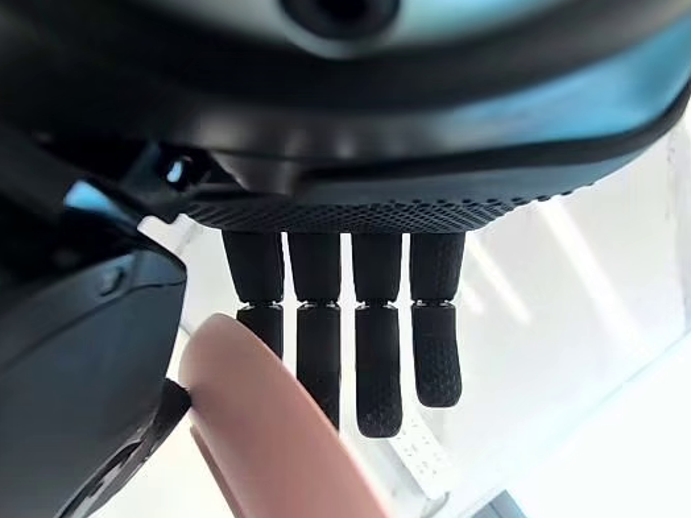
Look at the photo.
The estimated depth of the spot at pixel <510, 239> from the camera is 23 inches.
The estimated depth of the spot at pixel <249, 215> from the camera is 3 inches.
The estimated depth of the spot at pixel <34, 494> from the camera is 3 inches.
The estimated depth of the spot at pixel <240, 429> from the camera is 3 inches.
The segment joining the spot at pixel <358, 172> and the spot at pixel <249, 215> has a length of 1 inch.
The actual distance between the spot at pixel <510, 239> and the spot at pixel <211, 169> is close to 23 inches.
